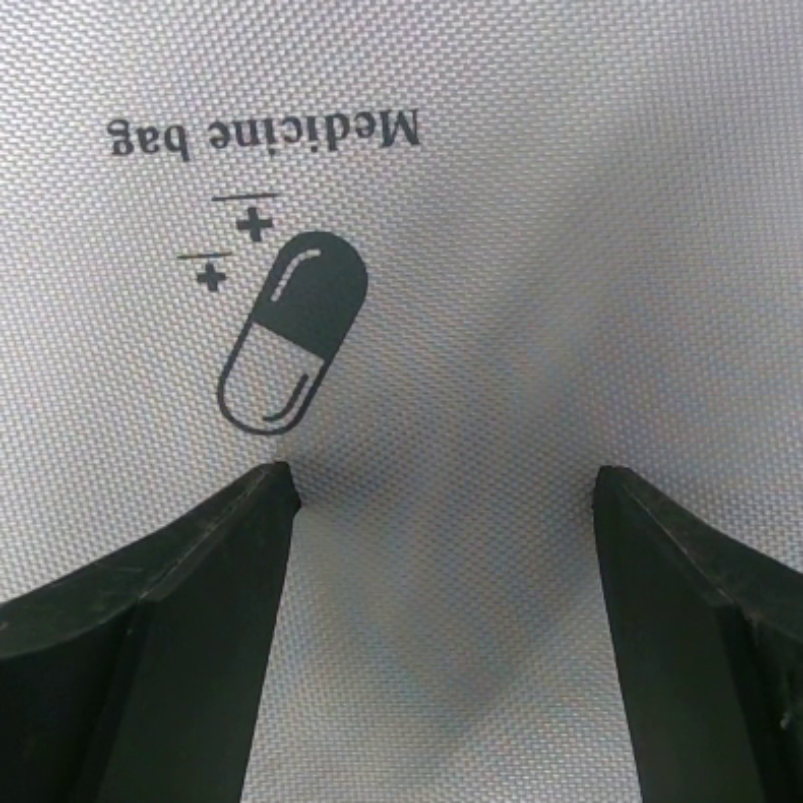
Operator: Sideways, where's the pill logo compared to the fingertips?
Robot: left by 1.0 inches
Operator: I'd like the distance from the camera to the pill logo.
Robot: 5.8 inches
